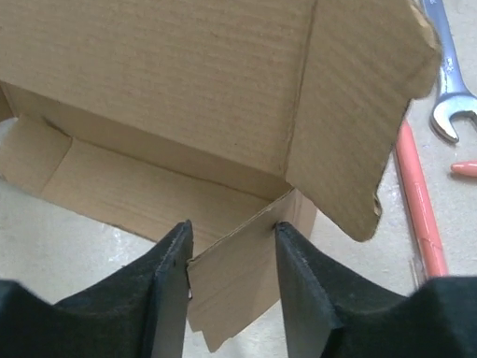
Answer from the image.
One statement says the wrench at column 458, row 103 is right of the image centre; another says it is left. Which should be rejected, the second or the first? the second
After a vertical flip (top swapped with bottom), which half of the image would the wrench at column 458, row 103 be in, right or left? right
